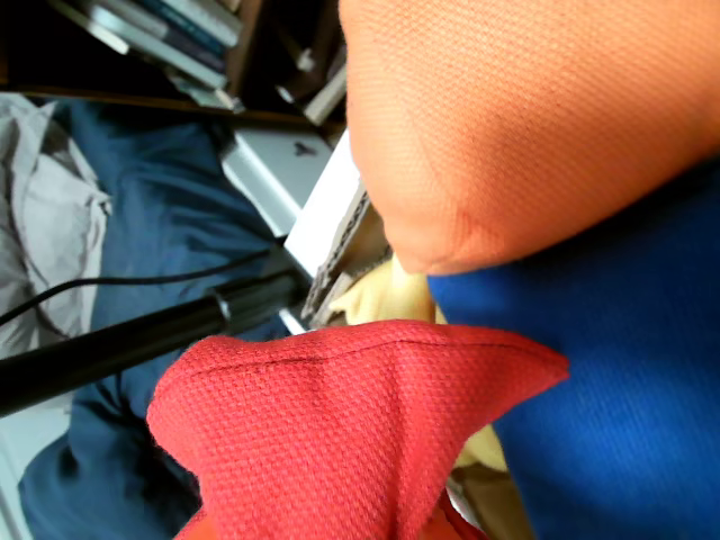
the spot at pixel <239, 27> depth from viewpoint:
0.447 m
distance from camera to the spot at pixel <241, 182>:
0.519 m
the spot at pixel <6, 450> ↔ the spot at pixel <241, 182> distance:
0.776 m
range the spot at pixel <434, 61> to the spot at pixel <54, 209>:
0.673 m
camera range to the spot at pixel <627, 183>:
0.060 m
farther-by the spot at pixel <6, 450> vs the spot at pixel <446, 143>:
0.710 m
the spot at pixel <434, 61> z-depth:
0.058 m
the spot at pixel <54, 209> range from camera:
0.559 m
